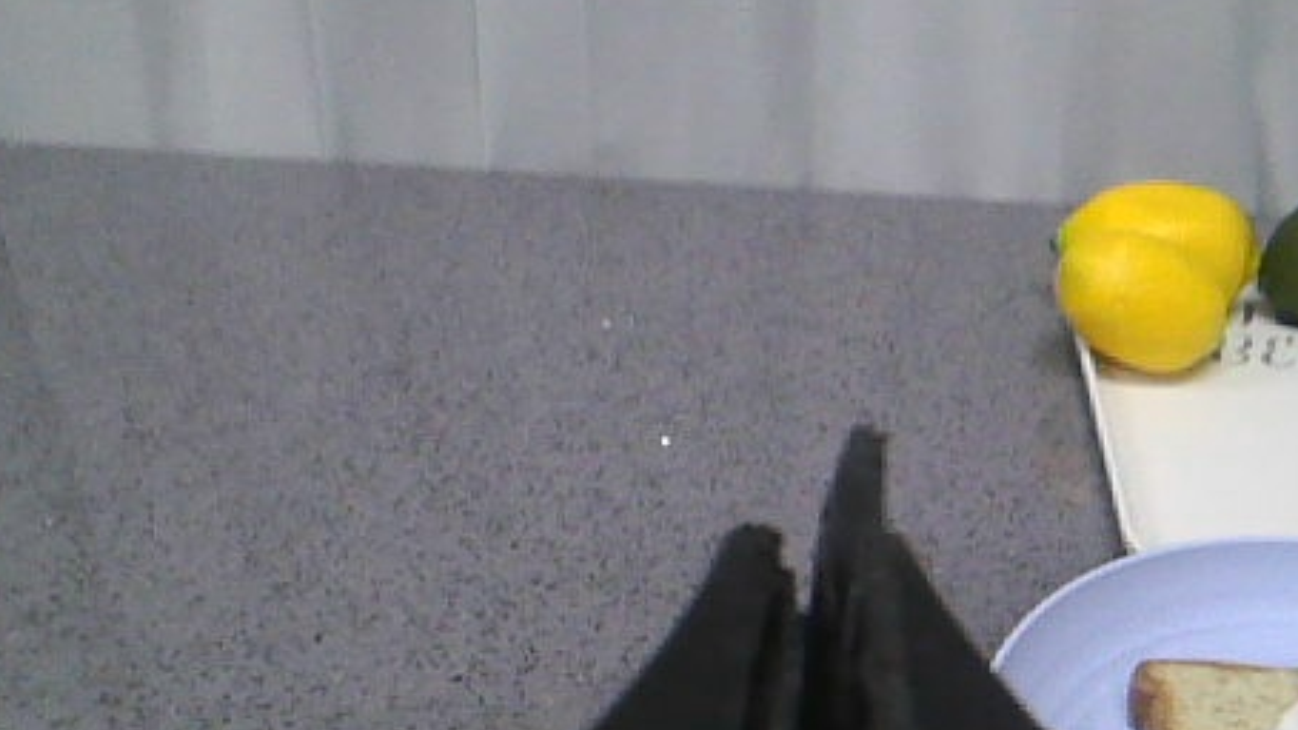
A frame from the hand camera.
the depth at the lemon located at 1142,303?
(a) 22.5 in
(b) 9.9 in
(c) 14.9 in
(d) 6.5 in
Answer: (a)
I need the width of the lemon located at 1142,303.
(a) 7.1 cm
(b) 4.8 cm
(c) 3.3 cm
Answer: (a)
